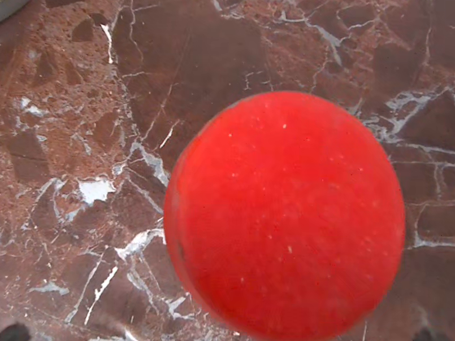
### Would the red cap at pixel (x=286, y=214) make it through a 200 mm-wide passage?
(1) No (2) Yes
2

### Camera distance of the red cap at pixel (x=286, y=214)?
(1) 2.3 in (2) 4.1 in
2

